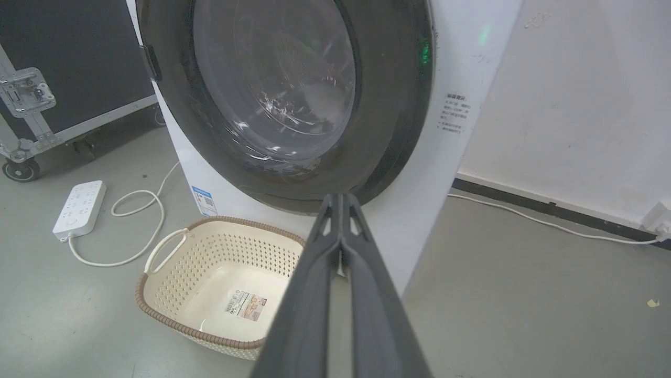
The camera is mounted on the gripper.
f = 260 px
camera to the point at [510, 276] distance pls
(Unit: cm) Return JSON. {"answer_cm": 67.4}
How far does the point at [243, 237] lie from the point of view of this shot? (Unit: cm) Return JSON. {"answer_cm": 61.4}
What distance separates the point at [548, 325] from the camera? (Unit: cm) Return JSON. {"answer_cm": 57.3}
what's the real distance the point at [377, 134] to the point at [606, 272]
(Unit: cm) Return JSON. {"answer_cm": 85.6}
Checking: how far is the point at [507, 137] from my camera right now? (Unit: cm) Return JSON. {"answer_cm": 78.0}
